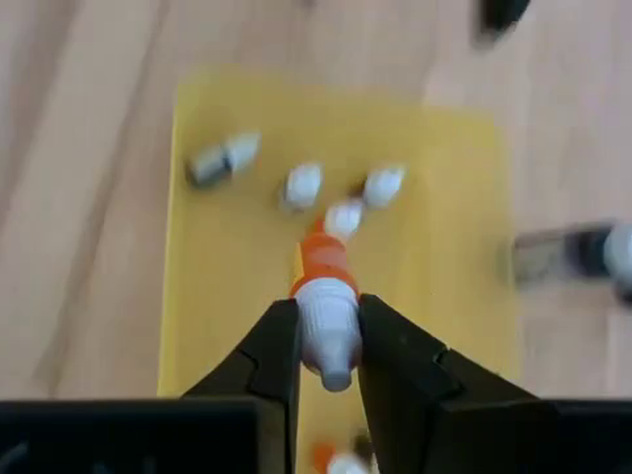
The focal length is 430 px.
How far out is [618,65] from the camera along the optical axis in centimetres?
40.0

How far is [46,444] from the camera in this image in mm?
33

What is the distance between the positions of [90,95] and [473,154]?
0.264 meters

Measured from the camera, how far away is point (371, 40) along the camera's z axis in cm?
31.1

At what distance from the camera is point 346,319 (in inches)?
3.63

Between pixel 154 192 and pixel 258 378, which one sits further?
pixel 154 192

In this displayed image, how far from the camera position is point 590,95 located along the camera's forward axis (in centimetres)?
38.1

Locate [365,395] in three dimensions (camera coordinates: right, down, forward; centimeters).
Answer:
(1.0, 3.4, 9.1)

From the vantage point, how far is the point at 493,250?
318mm

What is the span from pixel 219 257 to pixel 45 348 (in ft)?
0.334

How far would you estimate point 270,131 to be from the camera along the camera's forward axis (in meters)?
0.272

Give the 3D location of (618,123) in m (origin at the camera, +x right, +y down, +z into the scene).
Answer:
(0.262, -0.099, 0.388)

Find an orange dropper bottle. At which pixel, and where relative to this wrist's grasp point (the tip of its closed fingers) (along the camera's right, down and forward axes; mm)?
[324,285], offset (-1, -8, -10)

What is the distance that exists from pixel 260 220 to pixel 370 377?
0.603ft

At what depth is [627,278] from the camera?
0.789 ft

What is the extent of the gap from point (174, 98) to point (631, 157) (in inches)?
15.09

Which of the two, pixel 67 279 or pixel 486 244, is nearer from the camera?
pixel 67 279

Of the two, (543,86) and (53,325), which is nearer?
(53,325)
